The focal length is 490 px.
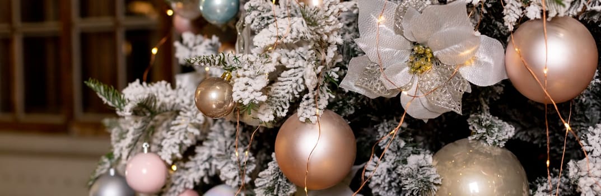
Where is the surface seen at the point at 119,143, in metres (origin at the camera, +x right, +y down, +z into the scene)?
(-0.25, 0.06, 0.67)

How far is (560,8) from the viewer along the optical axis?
40 cm

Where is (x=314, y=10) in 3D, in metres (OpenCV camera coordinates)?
(0.01, -0.08, 0.46)

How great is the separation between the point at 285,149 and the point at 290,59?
0.29 feet

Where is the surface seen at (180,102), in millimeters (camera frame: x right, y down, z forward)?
(-152, 5, 620)

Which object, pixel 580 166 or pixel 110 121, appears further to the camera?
pixel 110 121

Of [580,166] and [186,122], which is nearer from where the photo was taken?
[580,166]

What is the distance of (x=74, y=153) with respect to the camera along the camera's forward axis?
4.11 ft

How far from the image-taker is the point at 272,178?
0.53m

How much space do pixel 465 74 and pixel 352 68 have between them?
0.11 meters

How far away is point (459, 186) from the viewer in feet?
1.51

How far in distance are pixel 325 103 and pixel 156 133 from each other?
0.27m

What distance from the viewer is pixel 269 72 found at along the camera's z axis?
49 centimetres

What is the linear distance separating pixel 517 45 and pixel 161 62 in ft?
2.92

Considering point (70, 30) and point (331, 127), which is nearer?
point (331, 127)

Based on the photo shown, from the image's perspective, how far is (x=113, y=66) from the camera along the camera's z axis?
4.20 ft

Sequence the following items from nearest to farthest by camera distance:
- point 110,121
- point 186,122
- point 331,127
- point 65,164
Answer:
1. point 331,127
2. point 186,122
3. point 110,121
4. point 65,164

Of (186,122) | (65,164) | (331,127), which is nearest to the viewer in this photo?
(331,127)

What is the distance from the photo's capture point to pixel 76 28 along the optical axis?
128cm

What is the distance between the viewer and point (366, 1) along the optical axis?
47 centimetres

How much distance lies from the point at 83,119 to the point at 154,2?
14.6 inches

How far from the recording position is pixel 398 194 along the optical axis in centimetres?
53

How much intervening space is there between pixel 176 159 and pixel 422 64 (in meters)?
0.35
